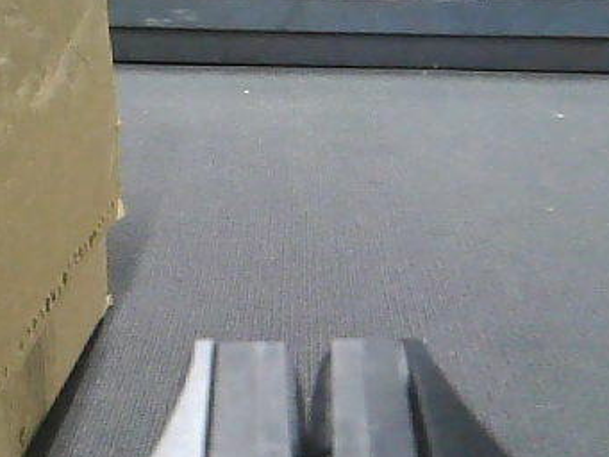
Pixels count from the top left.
Say whether the point at [218, 306] sits closer to the lens than the point at [475, 157] does. (Y/N)

Y

Say whether the point at [49, 398] sits closer to the lens than the point at [224, 190] does. (Y/N)

Y

Checking: how far is the point at [588, 291] from the point at [293, 259]? A rough figure will do.

17 centimetres

